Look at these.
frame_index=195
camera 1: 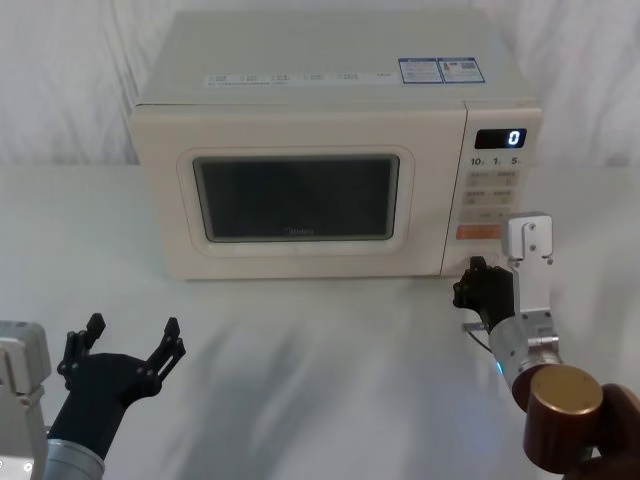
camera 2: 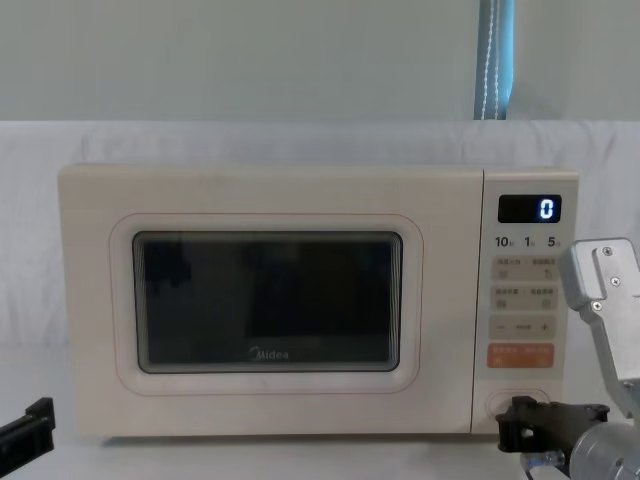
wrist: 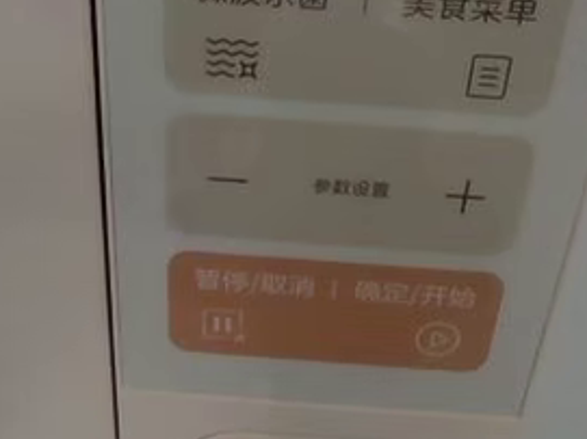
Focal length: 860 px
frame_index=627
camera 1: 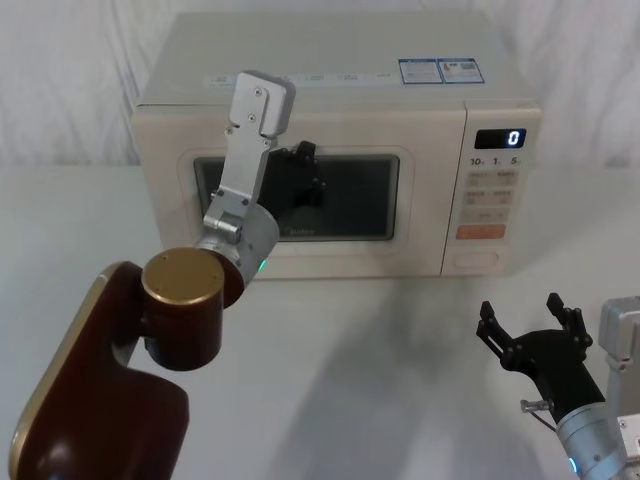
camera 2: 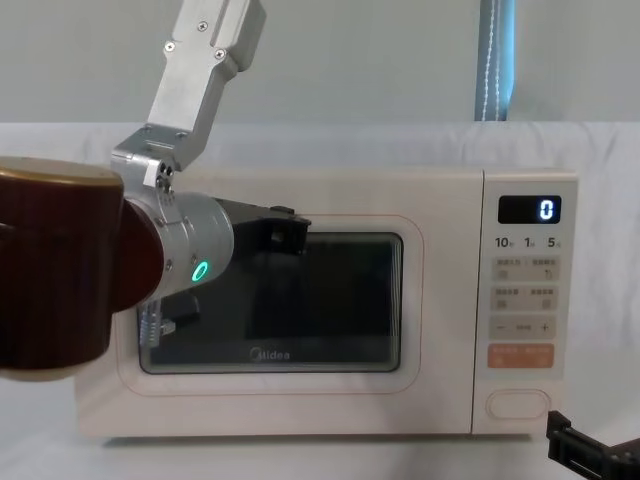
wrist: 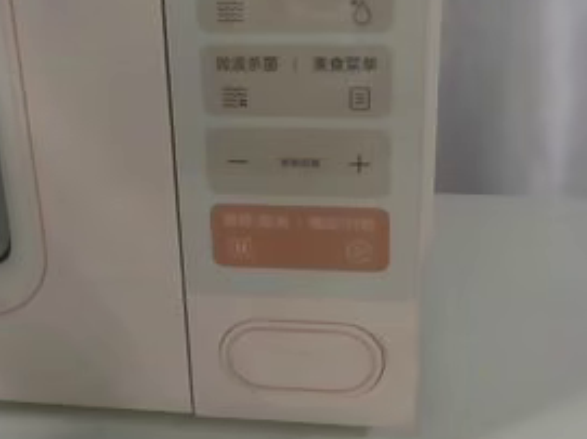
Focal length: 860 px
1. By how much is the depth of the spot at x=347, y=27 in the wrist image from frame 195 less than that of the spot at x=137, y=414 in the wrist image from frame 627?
8.5 in
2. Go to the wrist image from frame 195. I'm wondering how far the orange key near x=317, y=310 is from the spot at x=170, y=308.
about 1.1 in
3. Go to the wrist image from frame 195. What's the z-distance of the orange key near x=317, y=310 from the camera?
about 6.0 in
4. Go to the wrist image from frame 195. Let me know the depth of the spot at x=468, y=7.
about 4.8 in
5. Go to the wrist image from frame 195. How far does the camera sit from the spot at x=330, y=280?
about 5.9 in
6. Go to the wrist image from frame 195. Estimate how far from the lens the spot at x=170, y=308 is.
about 6.1 in
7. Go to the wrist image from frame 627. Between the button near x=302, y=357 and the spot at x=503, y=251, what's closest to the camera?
the button near x=302, y=357
